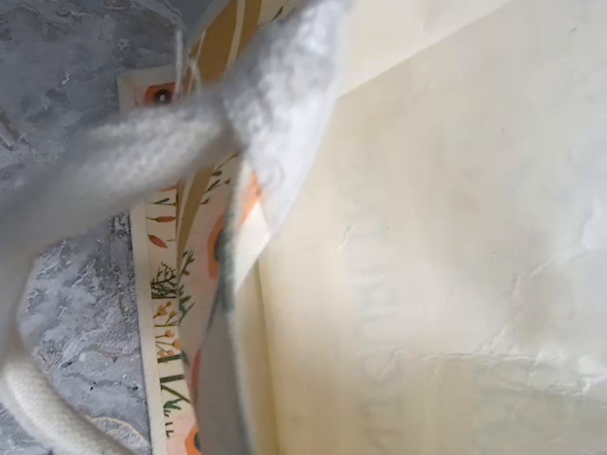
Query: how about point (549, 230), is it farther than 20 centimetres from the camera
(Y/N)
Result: Y
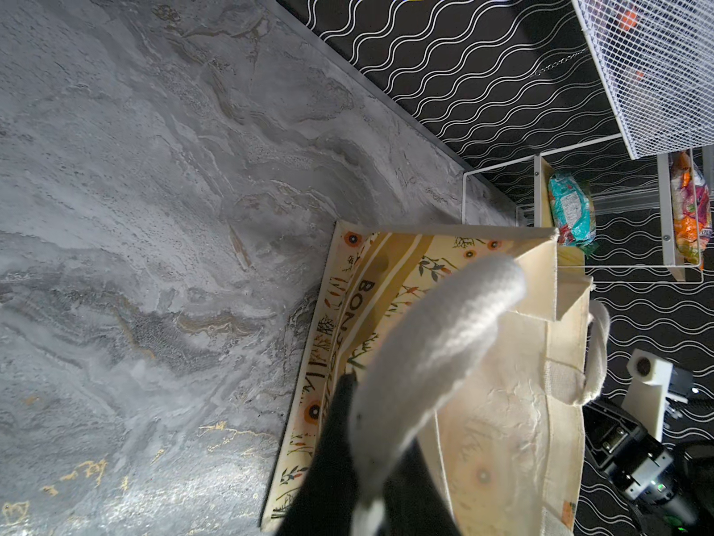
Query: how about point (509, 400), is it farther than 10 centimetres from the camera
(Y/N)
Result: Y
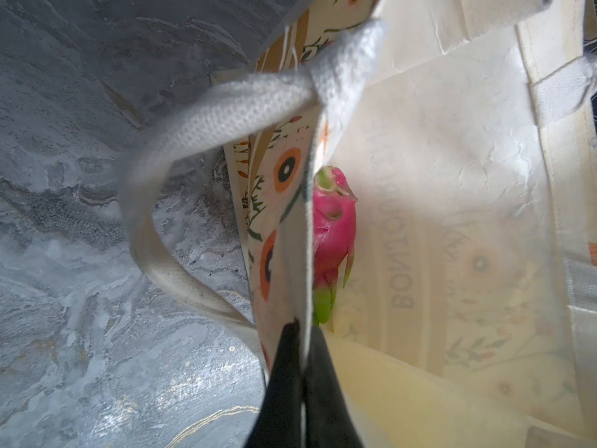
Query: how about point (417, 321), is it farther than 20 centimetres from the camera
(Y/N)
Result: Y
